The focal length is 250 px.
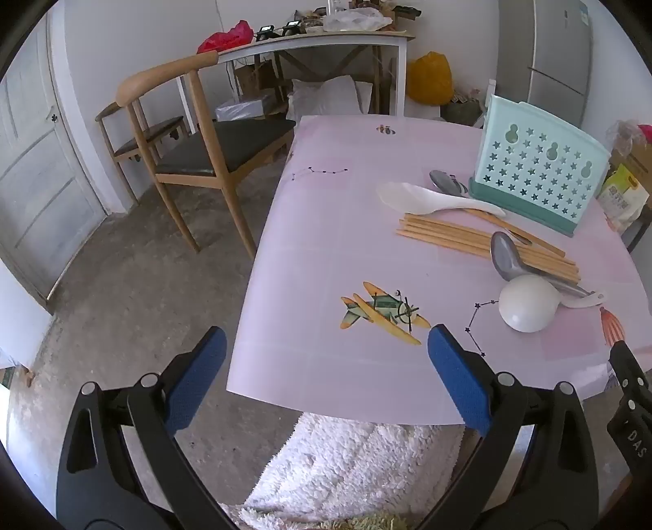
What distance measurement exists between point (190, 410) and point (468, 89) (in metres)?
2.371

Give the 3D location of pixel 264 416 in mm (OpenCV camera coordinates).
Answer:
(-161, 398, 533)

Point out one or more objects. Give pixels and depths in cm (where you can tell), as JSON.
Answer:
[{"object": "white rice paddle", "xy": [424, 200], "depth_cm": 27.5}, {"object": "big metal spoon", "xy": [505, 255], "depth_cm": 18.3}, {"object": "small metal spoon", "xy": [446, 182], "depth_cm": 28.4}, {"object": "mint-green utensil holder", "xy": [538, 171]}, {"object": "wooden chair", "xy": [192, 135], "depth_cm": 74.0}, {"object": "white ladle", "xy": [528, 304], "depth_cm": 15.2}]

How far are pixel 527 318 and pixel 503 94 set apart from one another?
221.0 centimetres

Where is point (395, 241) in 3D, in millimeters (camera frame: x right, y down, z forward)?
(66, -17, 237)

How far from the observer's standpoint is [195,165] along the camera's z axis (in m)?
0.547

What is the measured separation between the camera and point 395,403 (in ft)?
0.459

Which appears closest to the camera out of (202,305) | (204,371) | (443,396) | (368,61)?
(204,371)

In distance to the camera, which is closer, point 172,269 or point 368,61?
point 172,269

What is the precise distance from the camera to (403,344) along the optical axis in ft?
0.551

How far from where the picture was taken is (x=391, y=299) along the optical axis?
0.637ft

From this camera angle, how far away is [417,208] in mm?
270

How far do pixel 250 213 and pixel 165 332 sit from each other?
62.4cm

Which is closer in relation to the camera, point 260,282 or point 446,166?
point 260,282

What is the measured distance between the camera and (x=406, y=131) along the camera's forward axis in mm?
439

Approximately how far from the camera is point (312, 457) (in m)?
0.147

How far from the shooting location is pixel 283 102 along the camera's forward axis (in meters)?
1.272

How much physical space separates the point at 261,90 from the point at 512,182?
1651mm
